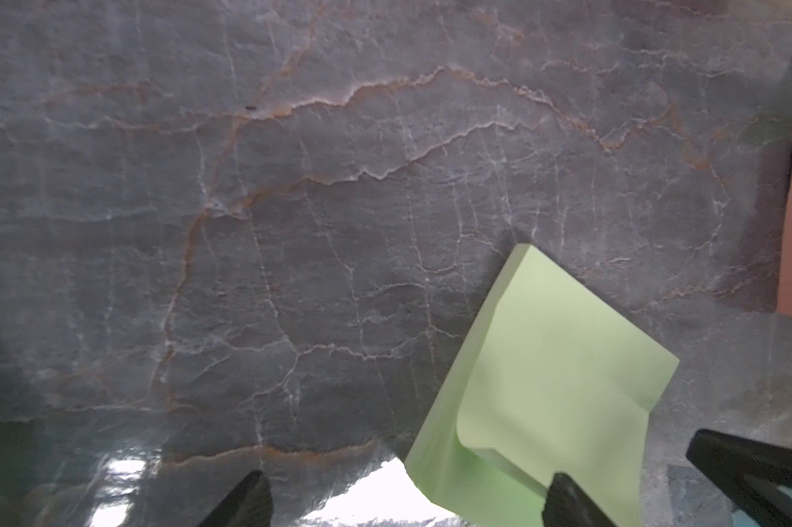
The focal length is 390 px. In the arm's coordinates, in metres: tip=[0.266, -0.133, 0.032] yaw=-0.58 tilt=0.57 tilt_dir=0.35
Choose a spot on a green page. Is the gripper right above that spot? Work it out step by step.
Green page: at (557, 378)
Spot straight below the gripper: (375, 454)
Error right in the image ≈ 0.058 m
Error up in the image ≈ 0.019 m
Image right, in the arm's axes = (cos(yaw), sin(yaw)) = (cos(-0.58), sin(-0.58)) = (0.836, -0.548)
Image up, in the arm's axes = (-sin(yaw), cos(yaw)) = (0.548, 0.836)
Move = error right × image right + error up × image up = 0.058 × (0.836, -0.548) + 0.019 × (0.548, 0.836) = (0.059, -0.016) m
Target = tip + move = (0.266, -0.133) + (0.059, -0.016) = (0.325, -0.149) m
Distance to move = √(0.059² + (-0.016)²) = 0.061 m
Lined up (within 0.02 m)? 0.061 ≥ 0.02, so no
